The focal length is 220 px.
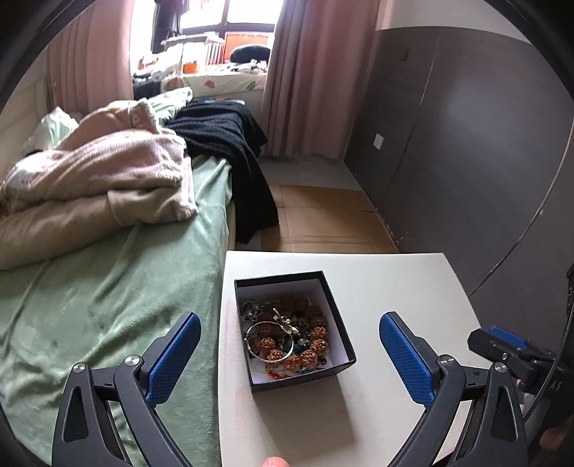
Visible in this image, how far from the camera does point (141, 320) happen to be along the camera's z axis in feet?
0.730

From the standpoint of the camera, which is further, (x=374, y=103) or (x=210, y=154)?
(x=374, y=103)

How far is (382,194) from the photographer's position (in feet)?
3.840

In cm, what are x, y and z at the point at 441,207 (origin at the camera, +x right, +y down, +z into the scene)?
(62.5, -17.4, 73.4)

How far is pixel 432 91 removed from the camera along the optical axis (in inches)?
25.17

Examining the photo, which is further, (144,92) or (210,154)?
(144,92)

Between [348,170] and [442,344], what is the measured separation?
1.541 metres

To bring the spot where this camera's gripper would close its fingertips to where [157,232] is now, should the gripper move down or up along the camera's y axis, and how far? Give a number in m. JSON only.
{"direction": "up", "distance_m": 0.065}

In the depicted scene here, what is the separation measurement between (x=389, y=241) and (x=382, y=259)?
31.77 inches

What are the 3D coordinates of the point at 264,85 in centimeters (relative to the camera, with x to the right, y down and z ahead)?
(-16.7, -111.5, 119.0)

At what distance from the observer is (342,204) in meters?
1.254

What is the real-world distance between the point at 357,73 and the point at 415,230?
1.083m

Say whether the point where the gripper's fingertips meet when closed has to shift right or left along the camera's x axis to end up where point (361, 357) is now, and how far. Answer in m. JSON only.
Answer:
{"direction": "right", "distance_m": 0.092}

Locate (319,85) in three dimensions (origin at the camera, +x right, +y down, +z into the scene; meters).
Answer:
(0.199, -1.066, 1.138)

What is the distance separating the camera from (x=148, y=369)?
6.2 cm

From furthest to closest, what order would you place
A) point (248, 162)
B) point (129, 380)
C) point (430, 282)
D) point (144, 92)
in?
point (144, 92)
point (248, 162)
point (430, 282)
point (129, 380)

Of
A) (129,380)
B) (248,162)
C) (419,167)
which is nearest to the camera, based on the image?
(129,380)

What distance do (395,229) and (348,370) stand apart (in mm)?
1008

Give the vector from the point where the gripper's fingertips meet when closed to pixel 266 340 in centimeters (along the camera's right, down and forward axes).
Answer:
(-2.3, 6.0, 8.6)

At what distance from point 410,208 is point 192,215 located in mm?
962

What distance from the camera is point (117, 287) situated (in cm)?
25.1

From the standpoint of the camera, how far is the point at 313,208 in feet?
3.885

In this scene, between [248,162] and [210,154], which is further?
[248,162]

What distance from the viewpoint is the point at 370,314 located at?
0.289 metres

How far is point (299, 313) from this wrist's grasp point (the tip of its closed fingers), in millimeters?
137

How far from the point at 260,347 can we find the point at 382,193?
119.6cm

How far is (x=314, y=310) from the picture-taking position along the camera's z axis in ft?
0.844
